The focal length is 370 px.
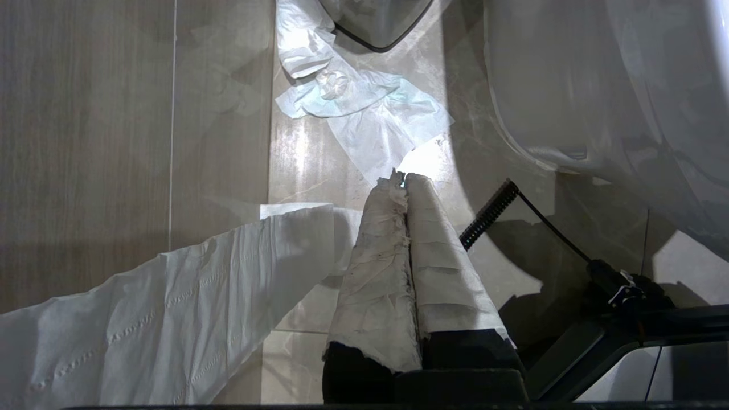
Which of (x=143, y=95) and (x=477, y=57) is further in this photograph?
(x=477, y=57)

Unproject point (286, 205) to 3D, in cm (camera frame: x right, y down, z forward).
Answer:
(-13.0, -0.3, 61.7)

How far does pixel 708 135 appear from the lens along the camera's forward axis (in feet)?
0.69

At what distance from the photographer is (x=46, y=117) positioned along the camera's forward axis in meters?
0.19

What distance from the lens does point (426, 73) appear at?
23.70 inches

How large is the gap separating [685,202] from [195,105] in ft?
1.35

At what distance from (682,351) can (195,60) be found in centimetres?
52.0

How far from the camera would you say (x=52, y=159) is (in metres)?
0.20

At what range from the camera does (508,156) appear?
1.982 ft

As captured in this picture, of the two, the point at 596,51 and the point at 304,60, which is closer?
the point at 596,51

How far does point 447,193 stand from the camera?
61.1 centimetres

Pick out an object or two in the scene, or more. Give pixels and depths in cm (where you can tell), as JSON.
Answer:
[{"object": "long paper strip", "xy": [171, 308], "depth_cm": 14.1}, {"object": "black cable", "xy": [490, 214]}]

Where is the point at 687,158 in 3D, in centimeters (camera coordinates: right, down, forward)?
(20.4, -3.1, 24.0)

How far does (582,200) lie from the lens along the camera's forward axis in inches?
23.85

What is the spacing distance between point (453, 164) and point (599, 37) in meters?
0.32

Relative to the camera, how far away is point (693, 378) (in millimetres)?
349

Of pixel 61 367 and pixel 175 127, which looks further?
pixel 175 127

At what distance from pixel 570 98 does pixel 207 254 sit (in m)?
0.41
